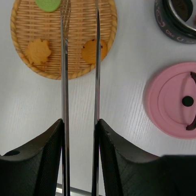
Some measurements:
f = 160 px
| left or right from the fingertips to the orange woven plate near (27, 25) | left |
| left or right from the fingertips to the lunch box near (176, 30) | right |
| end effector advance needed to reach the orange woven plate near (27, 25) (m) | 0.193 |
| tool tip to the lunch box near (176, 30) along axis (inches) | 5.1 |
